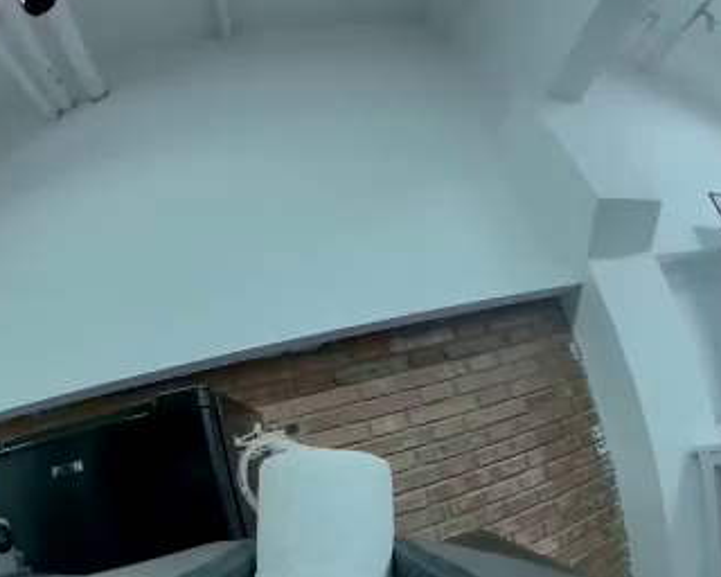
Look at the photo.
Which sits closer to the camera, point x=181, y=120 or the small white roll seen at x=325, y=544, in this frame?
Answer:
The small white roll seen at x=325, y=544 is in front.
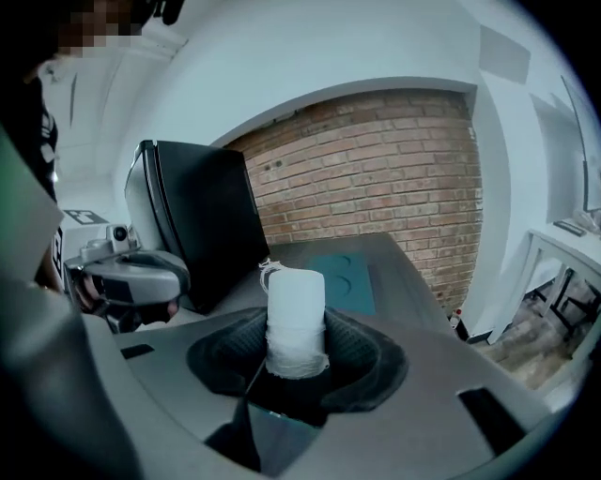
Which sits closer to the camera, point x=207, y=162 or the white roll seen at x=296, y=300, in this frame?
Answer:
The white roll seen at x=296, y=300 is in front.
